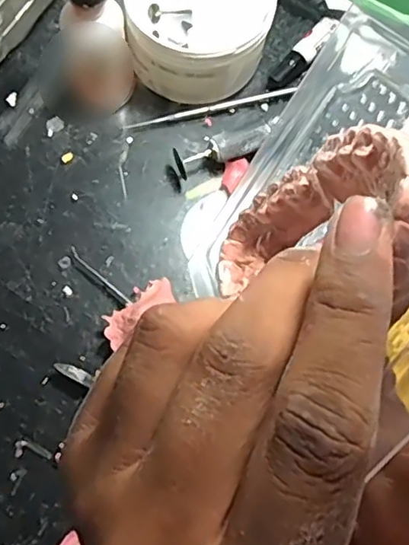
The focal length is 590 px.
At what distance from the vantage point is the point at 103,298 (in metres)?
0.34

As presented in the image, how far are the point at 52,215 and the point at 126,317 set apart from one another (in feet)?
0.28

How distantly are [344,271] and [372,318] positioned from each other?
0.44 inches

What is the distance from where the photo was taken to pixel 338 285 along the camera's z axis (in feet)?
0.42

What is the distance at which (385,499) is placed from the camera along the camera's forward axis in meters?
0.15

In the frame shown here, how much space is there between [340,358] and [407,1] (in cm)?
34.5

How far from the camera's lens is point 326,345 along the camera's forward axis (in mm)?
125

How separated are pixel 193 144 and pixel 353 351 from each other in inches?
10.67

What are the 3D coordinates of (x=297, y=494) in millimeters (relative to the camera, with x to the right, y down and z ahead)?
(17, 40, 119)

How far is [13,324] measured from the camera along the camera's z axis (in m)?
0.34

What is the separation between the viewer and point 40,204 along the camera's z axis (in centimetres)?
35.5

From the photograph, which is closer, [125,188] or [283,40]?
[125,188]

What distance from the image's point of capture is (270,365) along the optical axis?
0.13 m

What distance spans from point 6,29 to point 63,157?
8.8 cm

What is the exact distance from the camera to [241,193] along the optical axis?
361 millimetres

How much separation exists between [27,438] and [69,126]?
0.620ft

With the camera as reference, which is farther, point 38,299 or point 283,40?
point 283,40

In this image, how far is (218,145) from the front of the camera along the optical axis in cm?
35.2

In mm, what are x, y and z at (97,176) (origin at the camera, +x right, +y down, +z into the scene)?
(-68, -62, 363)

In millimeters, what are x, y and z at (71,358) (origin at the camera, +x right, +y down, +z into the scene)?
(-75, 47, 330)

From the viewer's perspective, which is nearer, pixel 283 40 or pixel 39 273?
pixel 39 273
